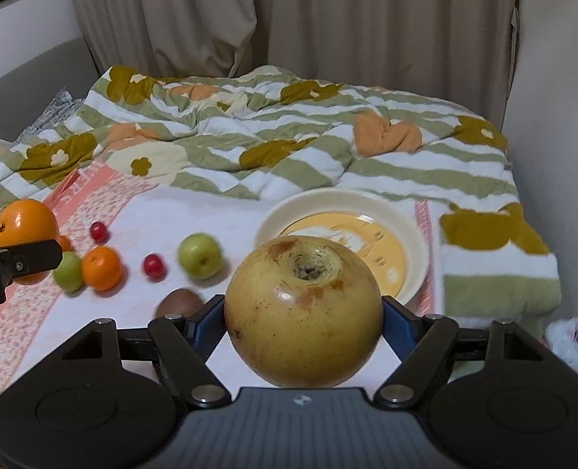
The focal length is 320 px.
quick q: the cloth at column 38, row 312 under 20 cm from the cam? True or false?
False.
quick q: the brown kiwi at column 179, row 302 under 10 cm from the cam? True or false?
False.
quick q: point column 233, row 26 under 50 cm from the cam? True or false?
False.
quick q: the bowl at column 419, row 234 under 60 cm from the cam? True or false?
True.
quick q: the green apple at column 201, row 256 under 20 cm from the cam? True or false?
False.
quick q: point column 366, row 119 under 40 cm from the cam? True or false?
False.
